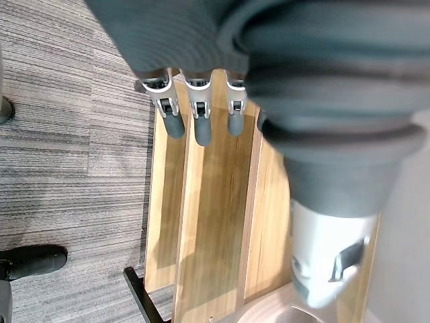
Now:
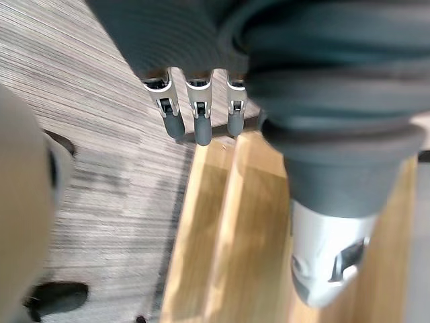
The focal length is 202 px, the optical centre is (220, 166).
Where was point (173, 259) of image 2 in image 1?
[149, 213]
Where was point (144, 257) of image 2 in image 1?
[122, 214]
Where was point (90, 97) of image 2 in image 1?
[18, 41]
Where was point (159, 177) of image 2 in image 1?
[123, 132]
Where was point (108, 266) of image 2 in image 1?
[84, 226]
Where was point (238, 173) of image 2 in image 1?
hidden
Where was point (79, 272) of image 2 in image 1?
[54, 234]
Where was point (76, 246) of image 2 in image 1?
[43, 210]
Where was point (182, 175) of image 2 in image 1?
[149, 128]
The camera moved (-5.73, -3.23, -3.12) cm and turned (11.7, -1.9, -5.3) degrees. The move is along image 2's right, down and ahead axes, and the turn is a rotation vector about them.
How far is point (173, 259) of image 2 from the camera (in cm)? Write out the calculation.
In image 1: (149, 213)
Lens distortion: small
With the camera's turn undone = (149, 213) rotated by (-11.7, 1.9, 5.3) degrees = (146, 251)
Parallax in x = 146 − 173 = -27 px
Pixels from centre = 146 − 220 = -74 px
Depth = (focal length × move right − pixels from centre × move ahead) / parallax = (202 × (-5.73) − (-74) × (-3.12)) / (-27) = (-1157.46 − 230.88) / (-27) = -1388.34 / (-27) = 51.4 cm
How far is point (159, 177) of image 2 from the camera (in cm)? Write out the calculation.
In image 1: (123, 132)
Lens distortion: small
With the camera's turn undone = (123, 132) rotated by (-11.7, 1.9, 5.3) degrees = (134, 166)
Parallax in x = 134 − 159 = -25 px
Pixels from centre = 134 − 220 = -86 px
Depth = (focal length × move right − pixels from centre × move ahead) / parallax = (202 × (-5.73) − (-86) × (-3.12)) / (-25) = (-1157.46 − 268.32) / (-25) = -1425.78 / (-25) = 57.0 cm
